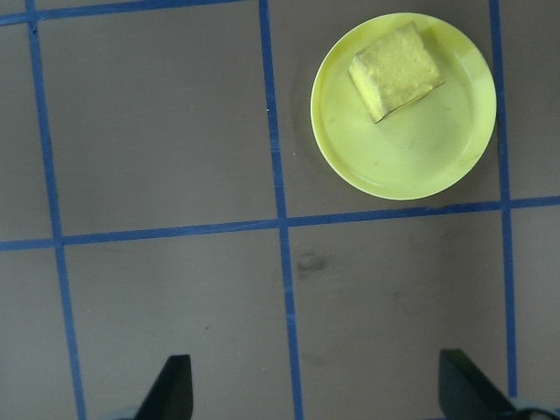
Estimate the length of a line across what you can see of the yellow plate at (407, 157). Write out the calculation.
Real size ≈ 18.8 cm
Edges: (311, 106), (495, 106)
Apparent size = 495 − 311 = 184 px
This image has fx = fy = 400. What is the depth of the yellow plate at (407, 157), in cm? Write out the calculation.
Depth = focal length × real size ÷ apparent size = 400 × 18.8 ÷ 184 = 40.9 cm
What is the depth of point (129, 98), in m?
0.427
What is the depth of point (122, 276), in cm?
44.3
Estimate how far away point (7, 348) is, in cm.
45.2
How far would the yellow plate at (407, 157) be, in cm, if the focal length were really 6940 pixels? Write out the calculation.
Depth = focal length × real size ÷ apparent size = 6940 × 18.8 ÷ 184 = 709.1 cm
